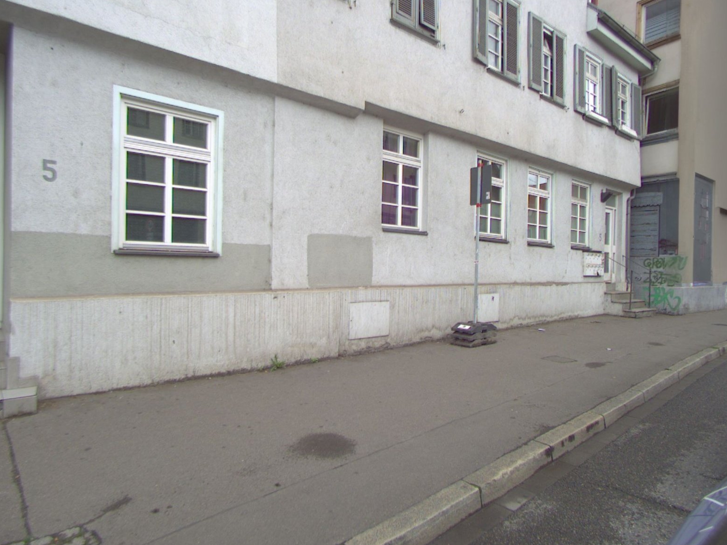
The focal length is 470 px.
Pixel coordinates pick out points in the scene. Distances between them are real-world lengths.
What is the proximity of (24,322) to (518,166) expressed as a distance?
9050 mm

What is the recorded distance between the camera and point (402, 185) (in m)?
7.85

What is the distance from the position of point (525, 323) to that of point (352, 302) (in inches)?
193

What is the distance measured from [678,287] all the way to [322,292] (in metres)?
12.1

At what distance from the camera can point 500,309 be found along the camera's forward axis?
31.0 ft

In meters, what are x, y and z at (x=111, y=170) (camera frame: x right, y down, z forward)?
(-2.64, -1.03, 4.75)

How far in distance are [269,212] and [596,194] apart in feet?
32.7

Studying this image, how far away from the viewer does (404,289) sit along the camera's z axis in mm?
7498

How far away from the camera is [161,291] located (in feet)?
16.7

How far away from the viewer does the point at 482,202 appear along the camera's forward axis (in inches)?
314

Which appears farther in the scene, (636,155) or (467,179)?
(636,155)

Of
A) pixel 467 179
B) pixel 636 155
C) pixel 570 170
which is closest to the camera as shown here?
pixel 467 179

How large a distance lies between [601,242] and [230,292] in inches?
426

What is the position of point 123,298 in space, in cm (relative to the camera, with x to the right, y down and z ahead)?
(-247, 26, 469)

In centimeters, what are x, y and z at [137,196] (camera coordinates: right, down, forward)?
(-247, -80, 498)

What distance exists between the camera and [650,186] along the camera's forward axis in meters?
14.4

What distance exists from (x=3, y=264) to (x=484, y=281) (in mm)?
7585

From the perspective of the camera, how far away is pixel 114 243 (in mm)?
4772

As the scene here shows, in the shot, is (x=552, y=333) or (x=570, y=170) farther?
(x=570, y=170)

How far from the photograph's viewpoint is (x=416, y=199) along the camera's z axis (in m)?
8.22

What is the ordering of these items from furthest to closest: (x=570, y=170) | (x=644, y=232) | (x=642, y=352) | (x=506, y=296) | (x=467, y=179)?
(x=644, y=232), (x=570, y=170), (x=506, y=296), (x=467, y=179), (x=642, y=352)

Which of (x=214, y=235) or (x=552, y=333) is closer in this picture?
(x=214, y=235)

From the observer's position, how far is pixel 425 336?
7.88m
